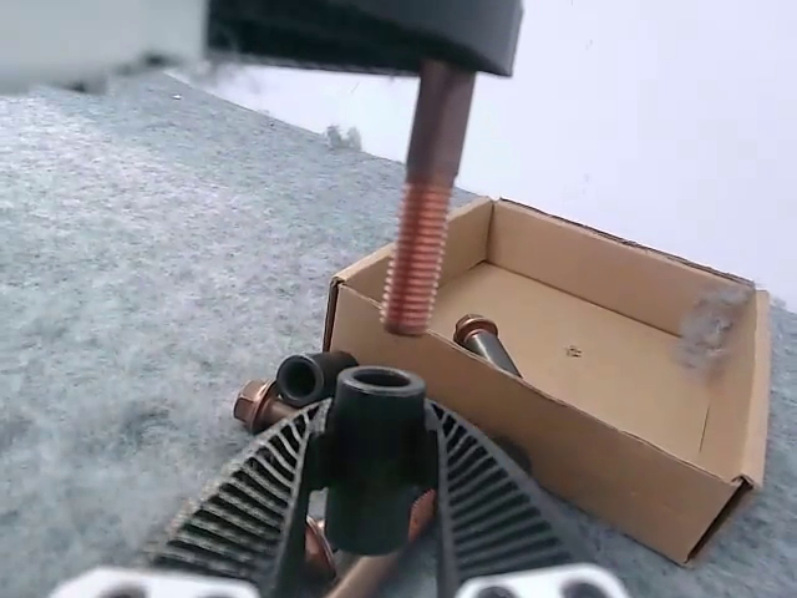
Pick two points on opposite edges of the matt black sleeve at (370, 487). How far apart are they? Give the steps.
Real size ≈ 3.9 cm
Endpoints: (355, 552), (398, 370)
Apparent size = sqrt((398 - 355)^2 + (552 - 370)^2) = 187 px
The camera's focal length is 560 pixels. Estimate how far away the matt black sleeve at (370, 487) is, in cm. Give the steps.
Distance from the camera = focal length * real size / apparent size = 560 * 3.9 / 187 = 11.7 cm
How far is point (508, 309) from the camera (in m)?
0.30
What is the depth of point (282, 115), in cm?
54.8
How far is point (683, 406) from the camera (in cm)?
25.4
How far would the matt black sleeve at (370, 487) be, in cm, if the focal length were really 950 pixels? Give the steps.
Distance from the camera = focal length * real size / apparent size = 950 * 3.9 / 187 = 19.8 cm
